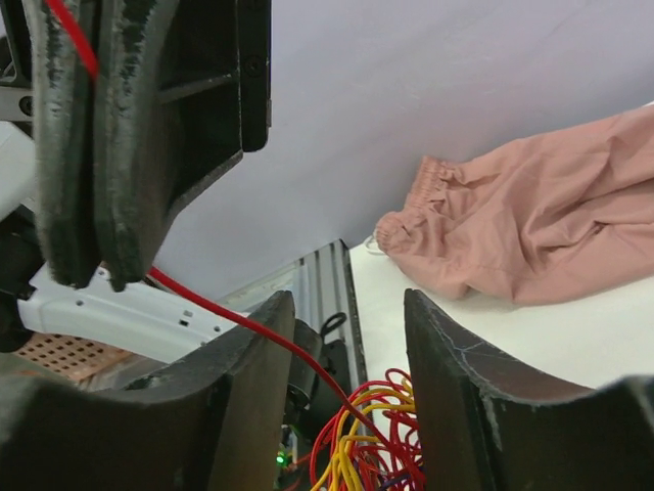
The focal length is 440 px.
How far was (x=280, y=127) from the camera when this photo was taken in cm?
62.4

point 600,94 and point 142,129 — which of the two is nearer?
point 142,129

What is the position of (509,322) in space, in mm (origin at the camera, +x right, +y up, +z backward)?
(196, -83, -462)

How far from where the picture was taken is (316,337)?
44.2cm

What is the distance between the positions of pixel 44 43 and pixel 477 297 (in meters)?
0.50

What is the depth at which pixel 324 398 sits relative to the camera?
1.487ft

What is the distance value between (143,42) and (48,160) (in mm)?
27

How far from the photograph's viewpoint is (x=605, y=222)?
44.7cm

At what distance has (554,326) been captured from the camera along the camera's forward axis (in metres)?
0.43

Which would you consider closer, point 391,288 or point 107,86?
point 107,86

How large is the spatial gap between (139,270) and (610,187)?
21.21 inches

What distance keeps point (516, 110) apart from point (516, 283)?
0.29 meters

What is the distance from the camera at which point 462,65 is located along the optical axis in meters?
0.58

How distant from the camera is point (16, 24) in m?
0.13

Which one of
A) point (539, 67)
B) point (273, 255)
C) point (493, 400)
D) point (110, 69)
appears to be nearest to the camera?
point (493, 400)

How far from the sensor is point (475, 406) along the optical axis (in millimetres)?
57

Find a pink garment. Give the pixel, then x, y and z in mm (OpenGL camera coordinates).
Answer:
(615, 205), at (320, 45, -469)

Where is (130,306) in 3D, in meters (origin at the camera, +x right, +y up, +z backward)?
(-0.172, -0.053, -0.396)
